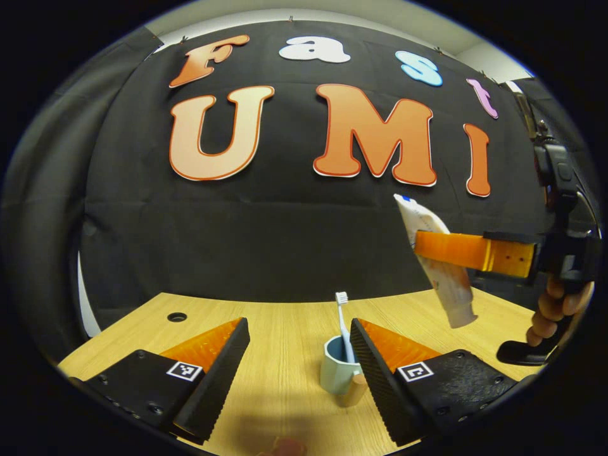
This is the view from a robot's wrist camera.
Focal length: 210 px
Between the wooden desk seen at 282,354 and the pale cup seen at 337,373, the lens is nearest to the pale cup.
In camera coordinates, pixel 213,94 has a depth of 0.440 m.
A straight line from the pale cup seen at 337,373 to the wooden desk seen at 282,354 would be 0.169 m long.
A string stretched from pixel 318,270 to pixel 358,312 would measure 0.186 m.
